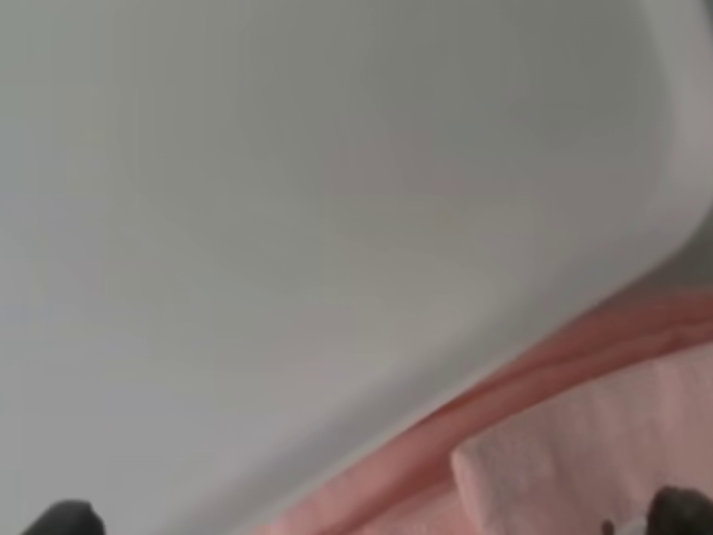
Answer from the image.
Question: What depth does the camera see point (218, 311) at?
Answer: 0.219 m.

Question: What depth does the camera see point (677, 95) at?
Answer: 0.259 m.

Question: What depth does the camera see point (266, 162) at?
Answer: 0.220 m.

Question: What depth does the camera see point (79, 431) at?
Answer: 0.210 m.

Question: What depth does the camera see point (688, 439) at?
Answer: 0.252 m.

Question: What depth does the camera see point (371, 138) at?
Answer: 0.229 m.

